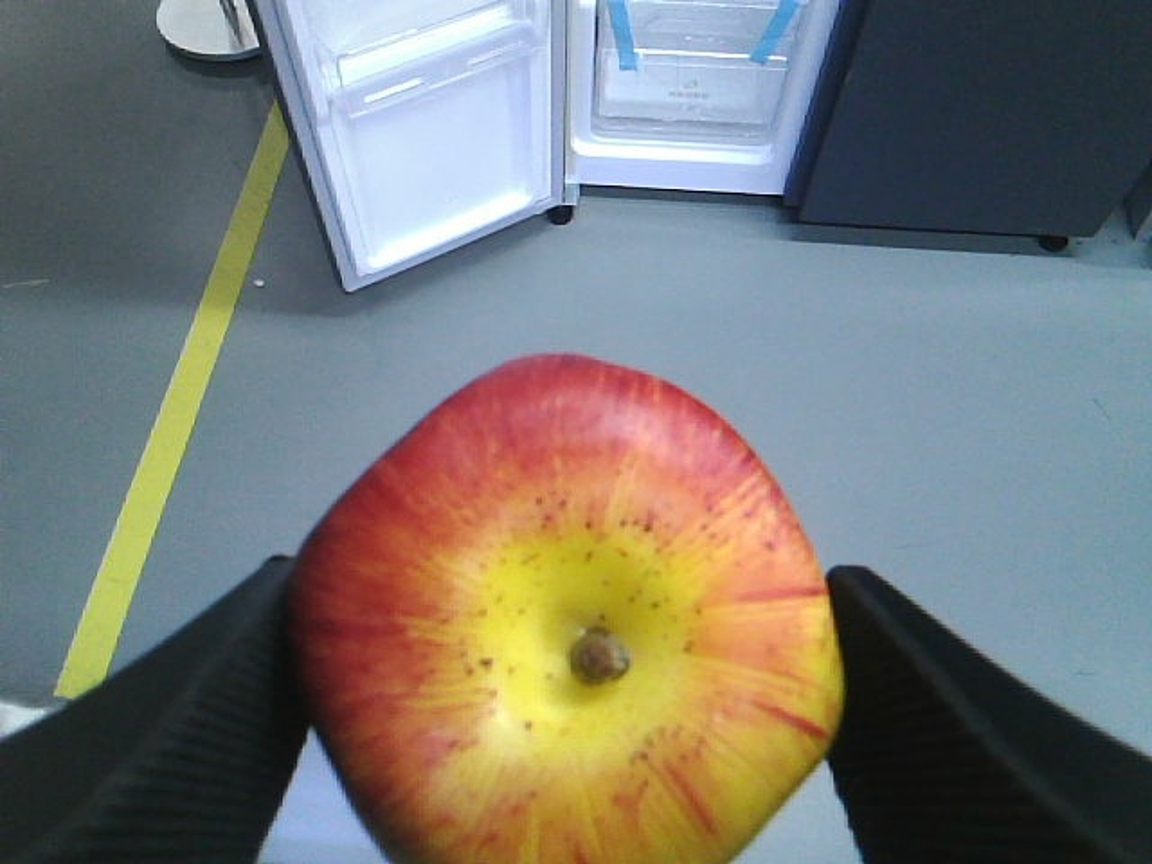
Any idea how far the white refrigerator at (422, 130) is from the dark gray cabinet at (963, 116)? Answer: 753 millimeters
